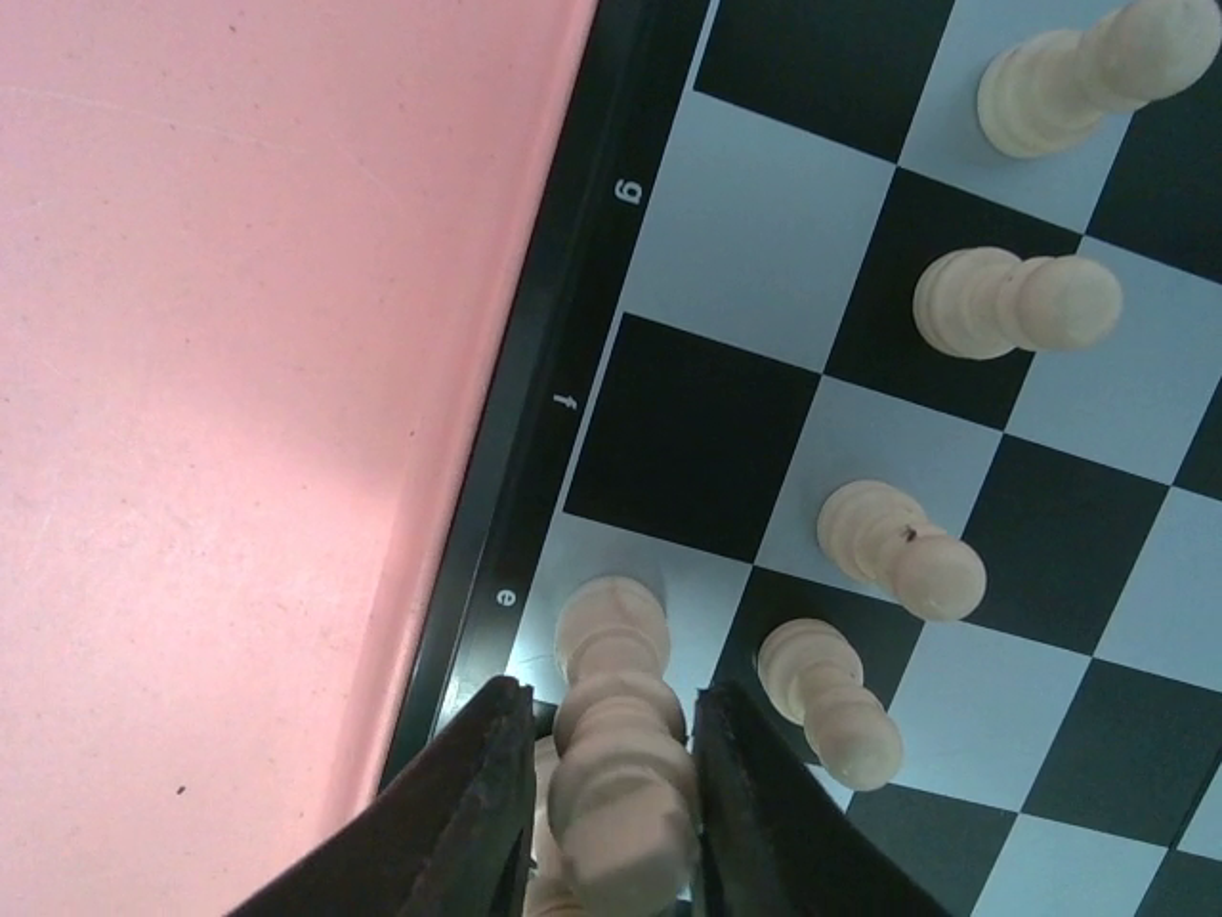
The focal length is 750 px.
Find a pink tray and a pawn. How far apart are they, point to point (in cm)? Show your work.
Pink tray: at (270, 201), depth ≈ 11.5 cm
Pawn: at (986, 304), depth ≈ 9.9 cm
Offset across the image ≈ 10.4 cm
Depth offset = 11.5 - 9.9 = 1.6 cm
Straight-line distance = sqrt(offset across the image^2 + depth offset^2) = sqrt(10.4^2 + 1.6^2) = 10.5 cm
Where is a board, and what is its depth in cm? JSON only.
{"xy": [739, 367], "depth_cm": 11.2}
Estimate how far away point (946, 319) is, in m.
0.11
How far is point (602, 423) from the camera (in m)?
0.11
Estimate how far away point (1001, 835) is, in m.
0.13
